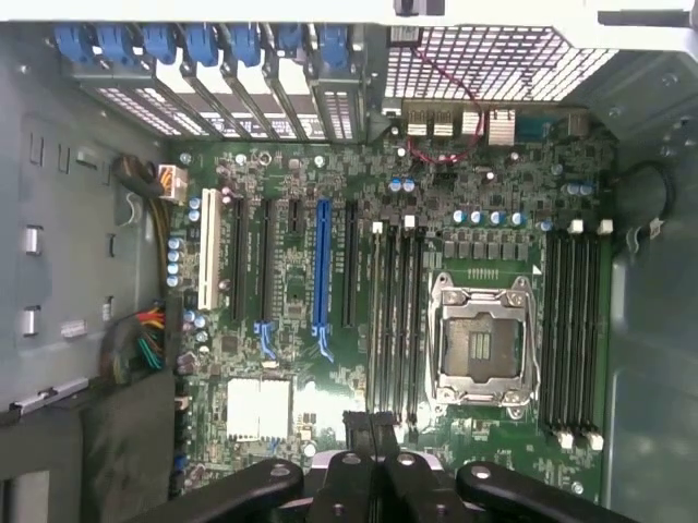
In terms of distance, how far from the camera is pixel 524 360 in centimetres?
30.2

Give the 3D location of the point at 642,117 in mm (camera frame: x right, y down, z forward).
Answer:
(159, -81, 229)

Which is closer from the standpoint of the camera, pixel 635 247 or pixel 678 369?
pixel 678 369

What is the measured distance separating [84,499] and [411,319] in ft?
0.709

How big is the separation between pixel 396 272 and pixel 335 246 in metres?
0.048

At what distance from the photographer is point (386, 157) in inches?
12.31

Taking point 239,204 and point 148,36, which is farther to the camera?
point 239,204

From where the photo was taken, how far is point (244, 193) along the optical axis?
1.042ft

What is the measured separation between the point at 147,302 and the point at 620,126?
1.069ft

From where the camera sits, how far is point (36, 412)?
0.200 metres

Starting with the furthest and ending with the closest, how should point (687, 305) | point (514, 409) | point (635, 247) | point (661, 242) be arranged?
1. point (514, 409)
2. point (635, 247)
3. point (661, 242)
4. point (687, 305)

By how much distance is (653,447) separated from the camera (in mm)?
257

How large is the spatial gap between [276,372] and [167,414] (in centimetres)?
7.8

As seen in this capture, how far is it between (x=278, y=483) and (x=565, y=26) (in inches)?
7.38

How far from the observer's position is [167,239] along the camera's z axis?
0.318 meters

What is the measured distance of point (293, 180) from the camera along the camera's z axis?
316 mm

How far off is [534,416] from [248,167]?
0.908ft

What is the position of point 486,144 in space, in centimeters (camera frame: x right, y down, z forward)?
(9.2, -8.1, 28.5)

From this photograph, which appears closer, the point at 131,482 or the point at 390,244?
the point at 131,482

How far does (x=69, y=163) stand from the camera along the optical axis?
22.2 cm

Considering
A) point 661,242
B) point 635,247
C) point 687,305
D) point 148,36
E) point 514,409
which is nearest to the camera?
point 148,36

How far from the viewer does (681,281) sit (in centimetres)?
24.0

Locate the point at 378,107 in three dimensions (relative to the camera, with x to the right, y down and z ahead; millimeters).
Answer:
(21, -108, 289)
